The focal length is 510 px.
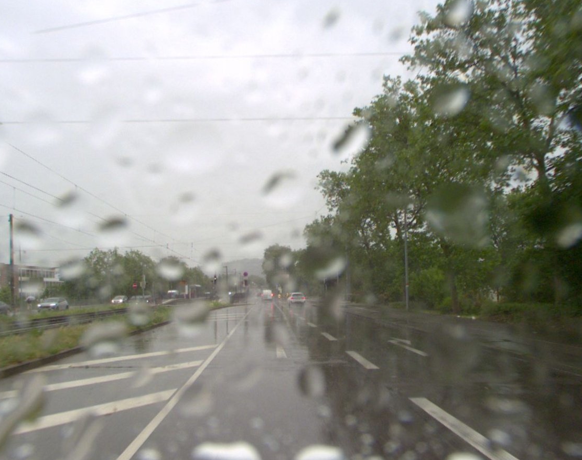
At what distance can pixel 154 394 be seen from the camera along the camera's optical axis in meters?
7.33

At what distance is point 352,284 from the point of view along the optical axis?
65.4m

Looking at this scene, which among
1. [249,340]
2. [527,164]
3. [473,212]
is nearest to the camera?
[527,164]

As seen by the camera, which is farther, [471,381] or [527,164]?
[527,164]

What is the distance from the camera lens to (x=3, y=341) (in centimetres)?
1156

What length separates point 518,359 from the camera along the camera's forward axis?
11.3 meters

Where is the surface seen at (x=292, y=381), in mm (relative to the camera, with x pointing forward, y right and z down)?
(8363, 11, 2538)

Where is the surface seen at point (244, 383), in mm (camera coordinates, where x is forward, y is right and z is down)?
(8112, -780, 2501)

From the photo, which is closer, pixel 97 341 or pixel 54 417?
pixel 54 417

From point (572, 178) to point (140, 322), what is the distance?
14.8 meters

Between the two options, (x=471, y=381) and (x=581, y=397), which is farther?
(x=471, y=381)

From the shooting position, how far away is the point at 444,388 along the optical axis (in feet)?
25.6

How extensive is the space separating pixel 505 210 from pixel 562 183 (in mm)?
1777

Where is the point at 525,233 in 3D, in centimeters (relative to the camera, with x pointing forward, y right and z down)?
(1956, 865, 20)

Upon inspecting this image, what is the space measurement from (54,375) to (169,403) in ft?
19.1

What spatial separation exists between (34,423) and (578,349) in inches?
434

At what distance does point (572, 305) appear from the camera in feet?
56.2

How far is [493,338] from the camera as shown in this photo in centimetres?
1408

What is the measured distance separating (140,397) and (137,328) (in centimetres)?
1213

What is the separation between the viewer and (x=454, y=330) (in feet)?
55.8

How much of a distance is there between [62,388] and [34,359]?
2.90 meters

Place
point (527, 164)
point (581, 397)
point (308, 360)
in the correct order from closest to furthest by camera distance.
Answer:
point (581, 397)
point (308, 360)
point (527, 164)

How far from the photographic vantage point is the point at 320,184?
48935 mm
